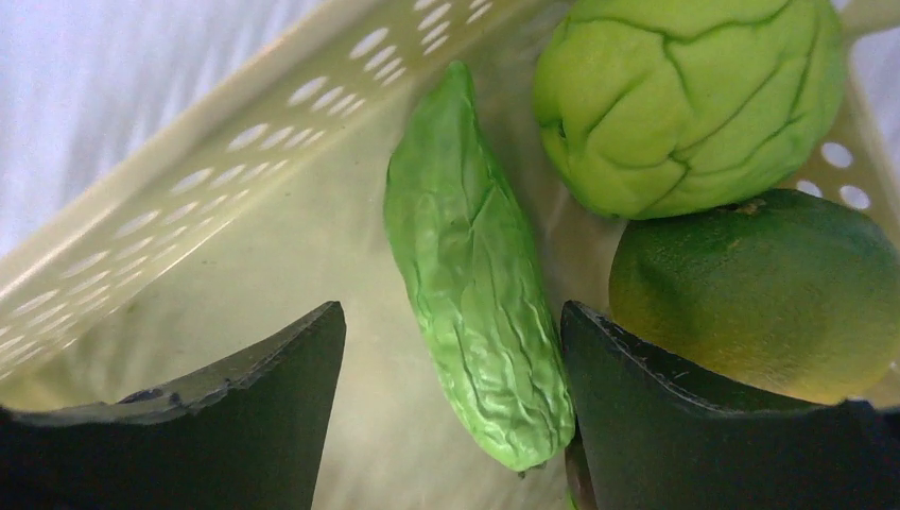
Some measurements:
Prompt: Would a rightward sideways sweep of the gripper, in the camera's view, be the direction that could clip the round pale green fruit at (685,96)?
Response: yes

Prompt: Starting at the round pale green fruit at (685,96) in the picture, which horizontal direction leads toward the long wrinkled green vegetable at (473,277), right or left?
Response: left

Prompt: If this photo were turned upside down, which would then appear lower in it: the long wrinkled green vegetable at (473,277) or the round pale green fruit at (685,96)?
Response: the round pale green fruit

